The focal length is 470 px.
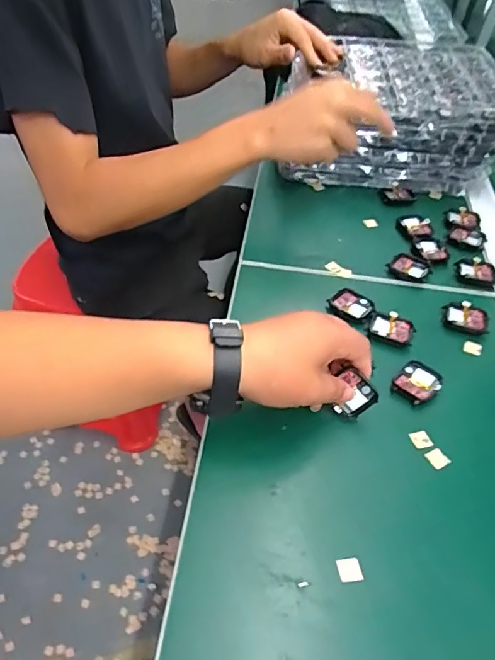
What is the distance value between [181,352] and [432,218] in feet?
1.499

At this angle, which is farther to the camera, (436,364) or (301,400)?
(436,364)

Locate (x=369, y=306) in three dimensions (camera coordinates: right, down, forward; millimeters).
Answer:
(131, -23, 528)

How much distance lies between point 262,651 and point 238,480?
0.403 feet

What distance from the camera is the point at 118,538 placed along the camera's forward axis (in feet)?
3.292

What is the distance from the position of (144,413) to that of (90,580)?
0.433 metres

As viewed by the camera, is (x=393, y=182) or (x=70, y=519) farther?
(x=70, y=519)

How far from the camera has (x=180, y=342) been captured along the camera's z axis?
1.112ft

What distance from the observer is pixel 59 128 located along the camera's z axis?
541 millimetres

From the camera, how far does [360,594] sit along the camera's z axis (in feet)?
1.045

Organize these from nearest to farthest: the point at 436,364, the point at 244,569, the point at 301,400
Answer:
the point at 244,569 < the point at 301,400 < the point at 436,364

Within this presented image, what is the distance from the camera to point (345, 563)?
0.333 m

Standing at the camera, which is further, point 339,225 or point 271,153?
point 339,225

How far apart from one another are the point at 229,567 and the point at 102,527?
0.815 meters

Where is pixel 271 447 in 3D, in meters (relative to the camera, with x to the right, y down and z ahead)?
(0.020, 0.101, 0.397)

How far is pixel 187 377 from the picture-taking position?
0.340 m

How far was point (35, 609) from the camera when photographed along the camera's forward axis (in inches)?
35.06

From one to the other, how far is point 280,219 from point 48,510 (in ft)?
2.773

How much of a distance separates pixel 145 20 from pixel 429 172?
45.8 centimetres

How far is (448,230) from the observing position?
0.645 meters

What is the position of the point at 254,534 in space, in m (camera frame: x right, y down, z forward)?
(0.005, 0.156, 0.344)

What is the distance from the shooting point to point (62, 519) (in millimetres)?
1021

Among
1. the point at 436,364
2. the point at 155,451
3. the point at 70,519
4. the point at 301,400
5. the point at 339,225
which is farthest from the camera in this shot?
the point at 155,451
